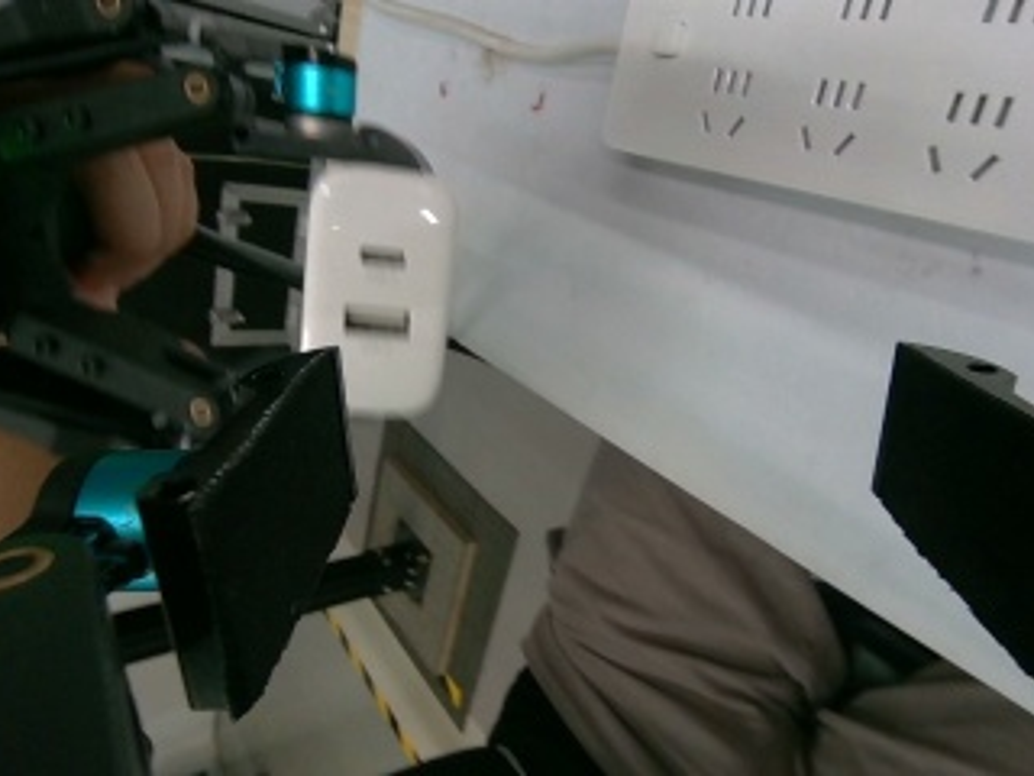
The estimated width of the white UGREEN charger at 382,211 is 0.03 metres.
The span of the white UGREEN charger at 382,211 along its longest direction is 0.05 metres.
